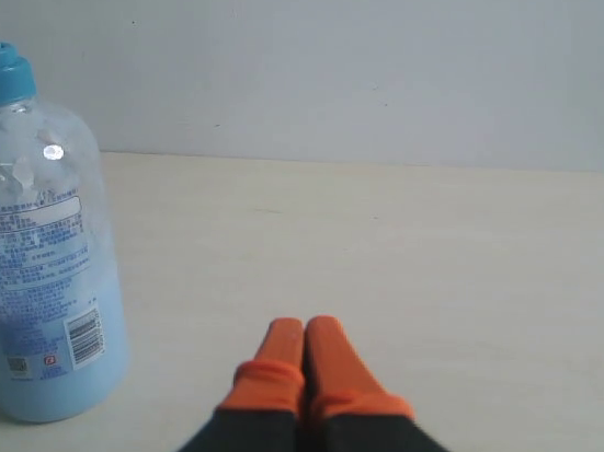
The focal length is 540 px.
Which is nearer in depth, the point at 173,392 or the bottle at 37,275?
bottle at 37,275
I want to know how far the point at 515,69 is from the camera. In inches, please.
24.9
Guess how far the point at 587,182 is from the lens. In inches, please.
26.9
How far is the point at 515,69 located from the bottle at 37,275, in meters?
0.560
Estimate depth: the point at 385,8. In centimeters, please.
60.1
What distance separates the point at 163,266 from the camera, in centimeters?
49.2
